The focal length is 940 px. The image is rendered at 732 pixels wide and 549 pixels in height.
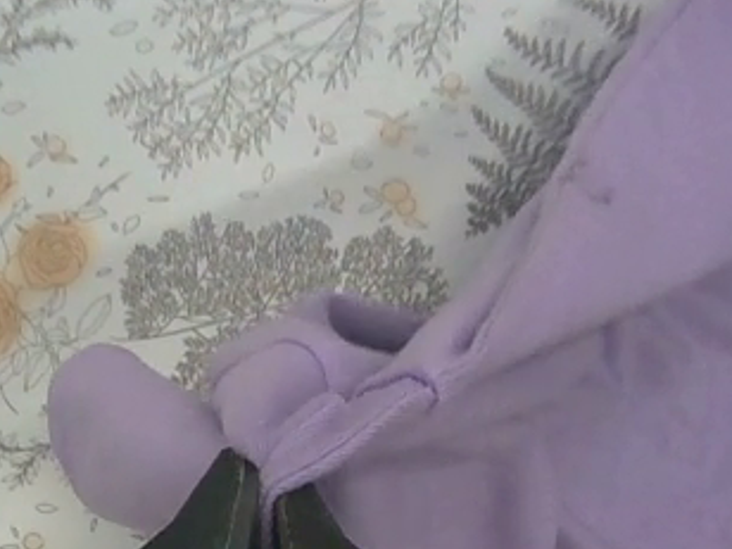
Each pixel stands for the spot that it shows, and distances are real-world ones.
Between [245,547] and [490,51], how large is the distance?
0.336m

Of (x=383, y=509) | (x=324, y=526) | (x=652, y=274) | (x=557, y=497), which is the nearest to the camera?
(x=324, y=526)

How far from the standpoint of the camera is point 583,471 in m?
0.372

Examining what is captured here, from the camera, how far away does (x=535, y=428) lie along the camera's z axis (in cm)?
36.7

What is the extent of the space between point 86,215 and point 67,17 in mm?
82

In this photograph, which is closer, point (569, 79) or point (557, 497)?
point (557, 497)

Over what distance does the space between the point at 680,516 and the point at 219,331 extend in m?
0.199

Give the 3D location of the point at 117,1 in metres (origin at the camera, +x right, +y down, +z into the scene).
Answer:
(-0.102, -0.111, 0.384)

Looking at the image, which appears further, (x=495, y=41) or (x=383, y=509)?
(x=495, y=41)

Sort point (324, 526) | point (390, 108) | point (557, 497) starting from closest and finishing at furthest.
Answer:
point (324, 526) → point (557, 497) → point (390, 108)

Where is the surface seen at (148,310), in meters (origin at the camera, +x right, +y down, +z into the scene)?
(-0.087, 0.014, 0.368)

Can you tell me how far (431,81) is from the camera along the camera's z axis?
40.1 cm

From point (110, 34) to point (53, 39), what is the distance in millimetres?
23

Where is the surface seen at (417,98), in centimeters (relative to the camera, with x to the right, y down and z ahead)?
(2.0, -7.2, 39.9)

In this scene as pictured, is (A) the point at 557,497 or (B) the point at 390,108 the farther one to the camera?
(B) the point at 390,108

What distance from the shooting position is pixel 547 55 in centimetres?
41.1

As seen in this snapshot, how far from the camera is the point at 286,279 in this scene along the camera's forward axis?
0.378 metres

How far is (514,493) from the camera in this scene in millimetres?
359

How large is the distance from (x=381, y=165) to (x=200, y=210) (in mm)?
76

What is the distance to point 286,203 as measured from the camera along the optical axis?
0.383 metres

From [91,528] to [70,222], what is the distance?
0.122 m

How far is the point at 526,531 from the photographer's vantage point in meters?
0.357

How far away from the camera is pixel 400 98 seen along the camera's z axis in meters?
0.397
